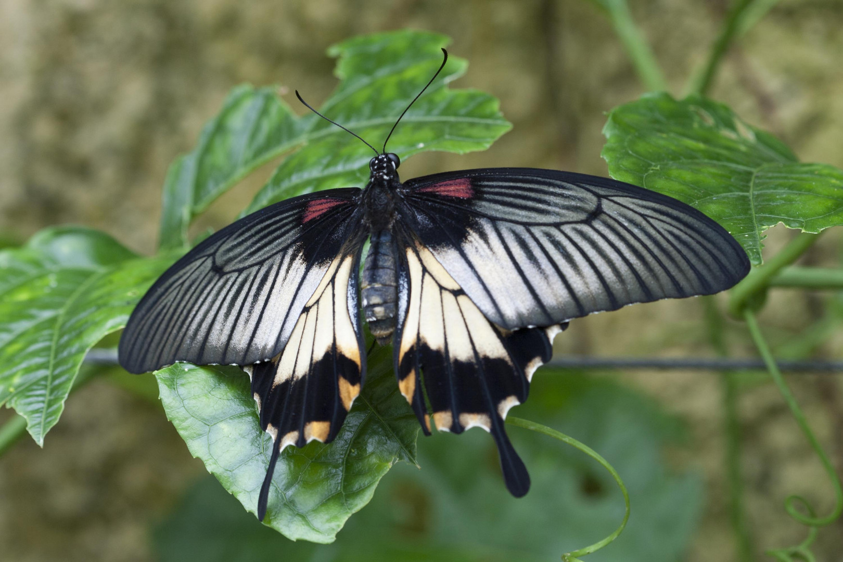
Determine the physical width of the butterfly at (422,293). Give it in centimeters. Approx. 12.0 cm.
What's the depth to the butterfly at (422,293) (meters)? Approx. 0.203 m.
